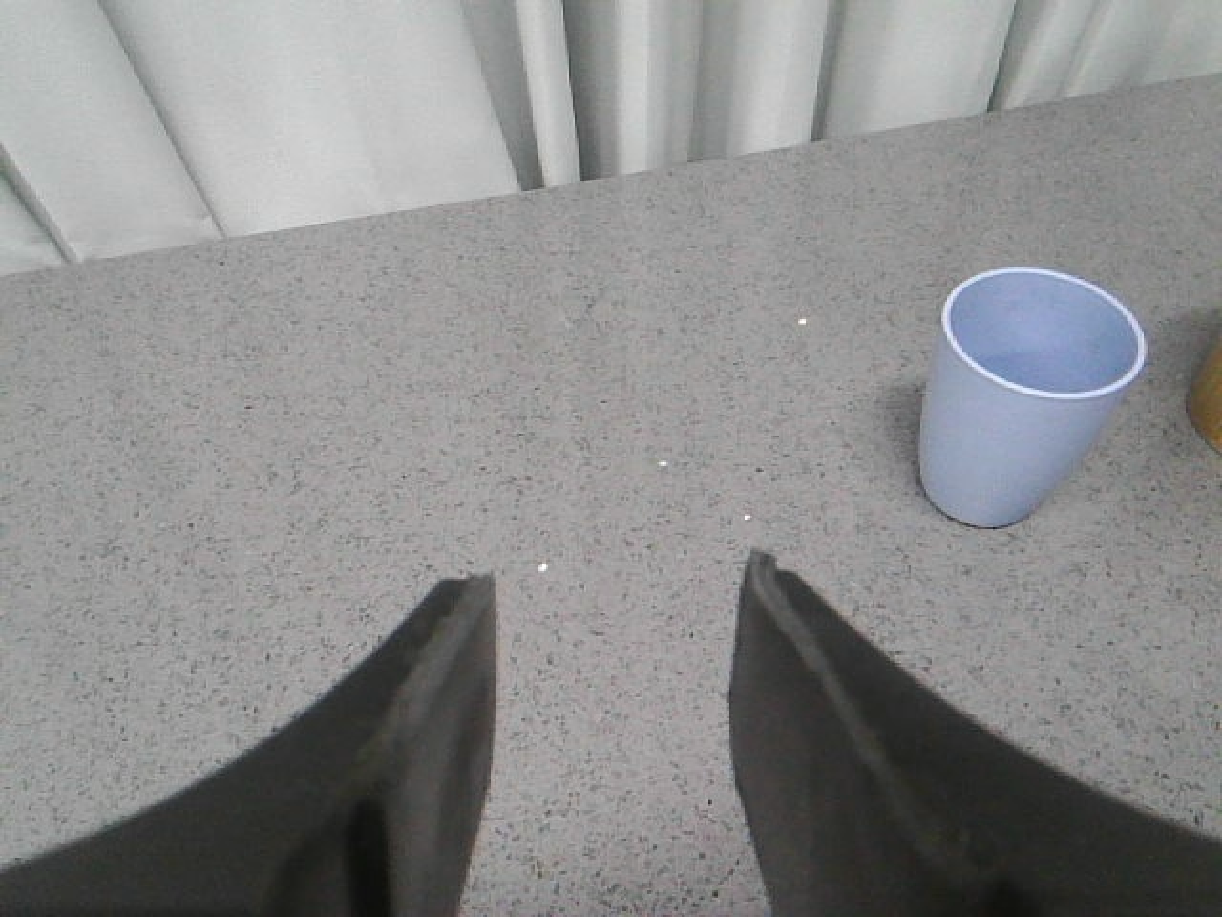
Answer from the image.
Prompt: How long is the blue cup in actual size?
Response: 0.118 m.

Prompt: Quick one: depth of the blue cup?
Response: 0.361 m.

